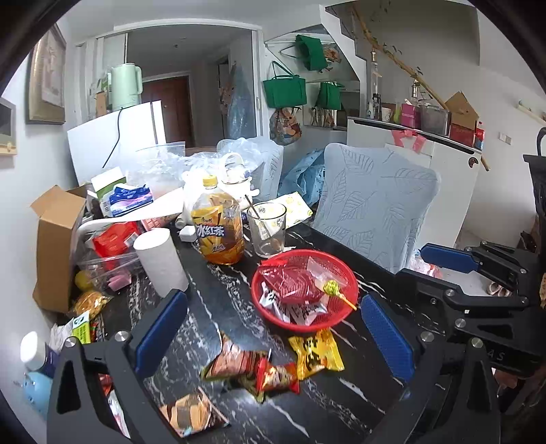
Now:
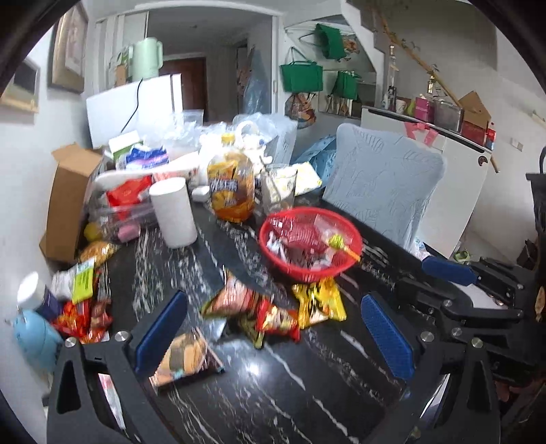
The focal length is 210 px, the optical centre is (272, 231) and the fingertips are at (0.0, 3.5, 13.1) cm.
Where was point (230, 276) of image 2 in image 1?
[226, 339]
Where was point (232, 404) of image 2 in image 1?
out of view
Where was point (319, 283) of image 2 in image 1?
[315, 336]
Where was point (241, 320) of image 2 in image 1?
[241, 378]
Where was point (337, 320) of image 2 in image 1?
[335, 370]
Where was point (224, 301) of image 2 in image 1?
[222, 366]
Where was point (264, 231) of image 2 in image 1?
[256, 281]
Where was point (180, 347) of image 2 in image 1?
[185, 406]
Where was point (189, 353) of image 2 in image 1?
[195, 412]
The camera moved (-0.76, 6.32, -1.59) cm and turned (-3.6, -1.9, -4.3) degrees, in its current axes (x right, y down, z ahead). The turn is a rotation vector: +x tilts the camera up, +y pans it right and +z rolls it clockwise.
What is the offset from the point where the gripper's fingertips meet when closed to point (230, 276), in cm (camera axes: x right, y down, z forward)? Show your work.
In image 1: (226, 339)
Lens distortion: too large to triangulate
Depth ≈ 28.3 cm
Right of the camera = (x - centre x) · depth / focal length = (230 - 272) · 28.3 / 210 = -5.7 cm
Down from the camera = (y - centre y) · depth / focal length = (276 - 231) · 28.3 / 210 = 6.1 cm
Offset = (right, down, depth) - fingertips = (-5.7, 6.1, 28.3) - (0.0, 3.5, 13.1) = (-5.7, 2.6, 15.2) cm
Between the fingers? no
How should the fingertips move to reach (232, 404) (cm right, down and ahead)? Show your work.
In image 1: out of view, so can't triangulate
Depth ≈ 18.3 cm
Right of the camera ≈ -4.7 cm
Down from the camera ≈ 20.6 cm
Offset = (right, down, depth) - fingertips = (-4.7, 20.6, 18.3) - (0.0, 3.5, 13.1) = (-4.7, 17.1, 5.2) cm
Between the fingers? no
